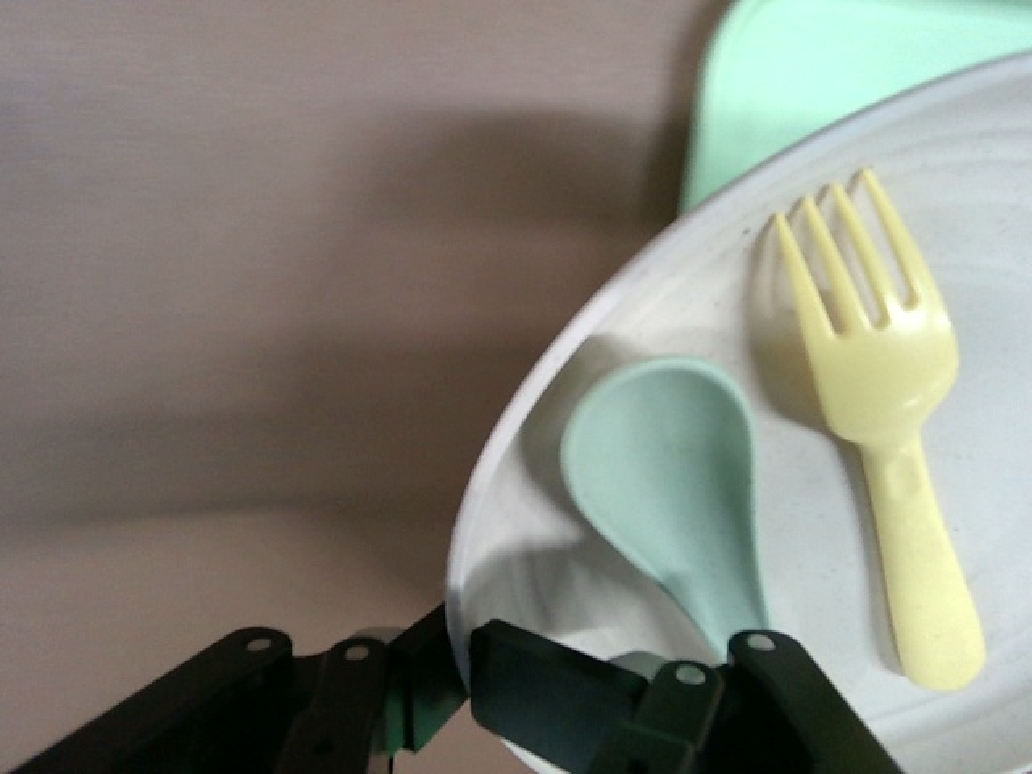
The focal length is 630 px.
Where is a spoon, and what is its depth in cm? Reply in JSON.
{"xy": [669, 476], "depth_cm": 13.7}
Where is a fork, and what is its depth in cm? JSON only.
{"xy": [879, 420], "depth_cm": 13.6}
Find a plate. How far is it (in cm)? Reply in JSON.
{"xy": [678, 299], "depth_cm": 12.5}
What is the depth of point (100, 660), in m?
0.224
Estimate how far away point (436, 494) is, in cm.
22.7
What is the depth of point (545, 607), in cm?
14.7
